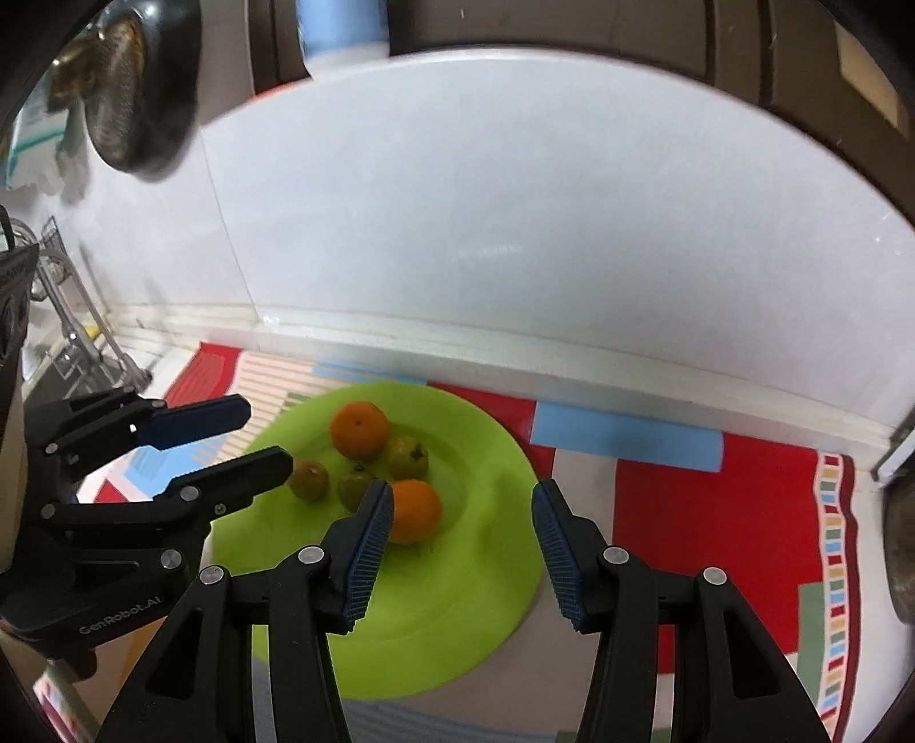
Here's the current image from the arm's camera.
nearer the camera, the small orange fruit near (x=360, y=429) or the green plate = The green plate
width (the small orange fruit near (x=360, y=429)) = 4.0 cm
